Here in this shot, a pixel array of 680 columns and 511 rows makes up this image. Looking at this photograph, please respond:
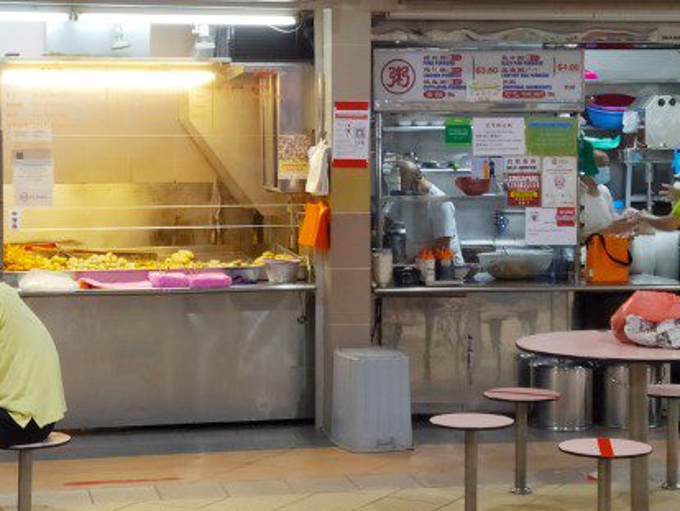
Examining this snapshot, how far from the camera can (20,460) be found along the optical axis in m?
6.62

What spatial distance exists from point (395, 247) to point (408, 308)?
0.45 meters

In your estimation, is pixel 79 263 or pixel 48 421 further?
pixel 79 263

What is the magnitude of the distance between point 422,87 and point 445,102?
0.62ft

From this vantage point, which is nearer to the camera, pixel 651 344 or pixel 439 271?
pixel 651 344

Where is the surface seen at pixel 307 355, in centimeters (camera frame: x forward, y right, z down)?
(960, -21, 67)

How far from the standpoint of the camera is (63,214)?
985 cm

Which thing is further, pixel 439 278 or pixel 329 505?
pixel 439 278

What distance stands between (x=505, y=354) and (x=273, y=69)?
2512 millimetres

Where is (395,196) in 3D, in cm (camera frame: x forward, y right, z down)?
(978, 38, -40)

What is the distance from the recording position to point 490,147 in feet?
32.4

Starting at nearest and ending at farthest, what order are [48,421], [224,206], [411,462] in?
[48,421]
[411,462]
[224,206]

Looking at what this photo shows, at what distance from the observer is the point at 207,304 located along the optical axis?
9.41m

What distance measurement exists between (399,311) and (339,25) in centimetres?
197

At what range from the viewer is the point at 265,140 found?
32.8 feet

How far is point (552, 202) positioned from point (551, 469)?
2.23 metres

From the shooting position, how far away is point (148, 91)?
982cm

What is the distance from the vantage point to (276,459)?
341 inches

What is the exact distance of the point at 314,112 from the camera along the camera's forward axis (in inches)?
384

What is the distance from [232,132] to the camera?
395 inches

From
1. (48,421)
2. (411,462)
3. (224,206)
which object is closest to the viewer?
(48,421)

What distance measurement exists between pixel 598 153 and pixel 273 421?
9.83 feet

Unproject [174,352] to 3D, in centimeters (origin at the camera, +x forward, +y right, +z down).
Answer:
(940, -108, 63)
